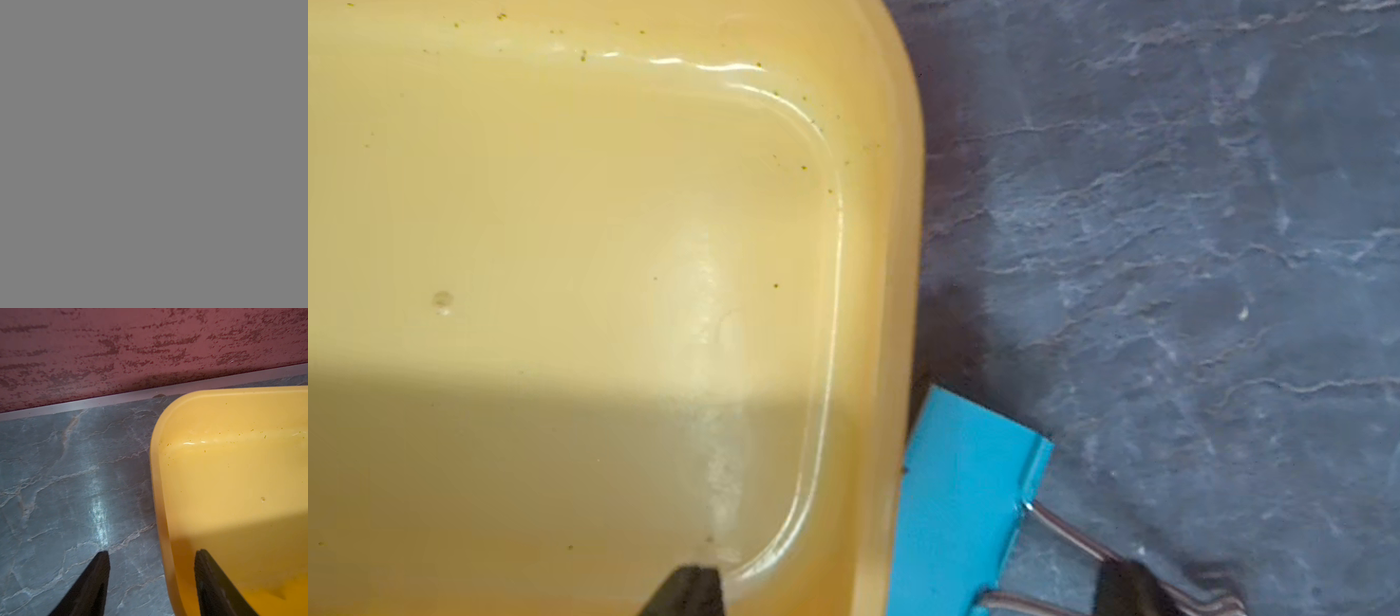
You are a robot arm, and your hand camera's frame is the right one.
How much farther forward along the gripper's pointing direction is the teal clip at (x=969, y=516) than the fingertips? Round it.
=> 6 cm
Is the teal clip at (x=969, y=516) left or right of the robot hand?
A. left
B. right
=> B
